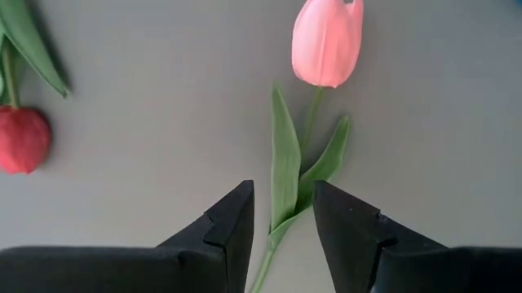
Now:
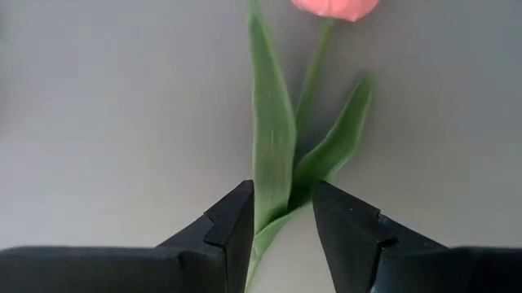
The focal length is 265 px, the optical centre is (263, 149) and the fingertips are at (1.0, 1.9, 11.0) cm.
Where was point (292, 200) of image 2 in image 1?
[297, 205]
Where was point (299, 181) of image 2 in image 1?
[302, 191]
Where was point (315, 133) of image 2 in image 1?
[311, 158]
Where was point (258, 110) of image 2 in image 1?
[275, 143]
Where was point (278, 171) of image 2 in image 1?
[288, 183]
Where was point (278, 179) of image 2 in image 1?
[288, 189]
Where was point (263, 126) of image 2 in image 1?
[279, 153]
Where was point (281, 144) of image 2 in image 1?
[290, 165]
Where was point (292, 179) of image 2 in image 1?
[298, 189]
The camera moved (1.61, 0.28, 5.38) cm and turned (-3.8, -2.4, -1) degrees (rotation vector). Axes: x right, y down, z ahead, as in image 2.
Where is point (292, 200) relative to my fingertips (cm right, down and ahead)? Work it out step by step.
Same point in image 1: (297, 205)
Lens distortion: small
With the camera's turn undone = (297, 205) rotated by (3.8, 2.4, 1) degrees = (307, 188)
Shift in x = 307 - 292 = 15 px
Pixels from centre = 307 - 263 = 44 px
Depth = (focal length * move right - pixels from centre * move ahead) / shift = (265 * 1.61 - 44 * 5.38) / 15 = (426.65 - 236.72) / 15 = 189.93 / 15 = 12.7 cm
Right of the camera = (x - centre x) * depth / focal length = (292 - 263) * 12.7 / 265 = 1.4 cm
Down from the camera = (y - centre y) * depth / focal length = (200 - 149) * 12.7 / 265 = 2.4 cm
Offset = (right, down, depth) - fingertips = (1.4, 2.4, 12.7) - (1.0, 1.9, 11.0) = (0.4, 0.5, 1.7) cm
Between the fingers? maybe
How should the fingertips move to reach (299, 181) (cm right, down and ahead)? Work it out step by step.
Same point in image 1: (302, 191)
Lens distortion: small
With the camera's turn undone = (302, 191) rotated by (3.8, 2.4, 1) degrees = (312, 174)
Shift in x = 312 - 299 = 13 px
Pixels from centre = 312 - 263 = 49 px
Depth = (focal length * move right - pixels from centre * move ahead) / shift = (265 * 1.61 - 49 * 5.38) / 13 = (426.65 - 263.62) / 13 = 163.03 / 13 = 12.5 cm
Right of the camera = (x - centre x) * depth / focal length = (299 - 263) * 12.5 / 265 = 1.7 cm
Down from the camera = (y - centre y) * depth / focal length = (181 - 149) * 12.5 / 265 = 1.5 cm
Offset = (right, down, depth) - fingertips = (1.7, 1.5, 12.5) - (1.0, 1.9, 11.0) = (0.7, -0.4, 1.5) cm
Between the fingers? no
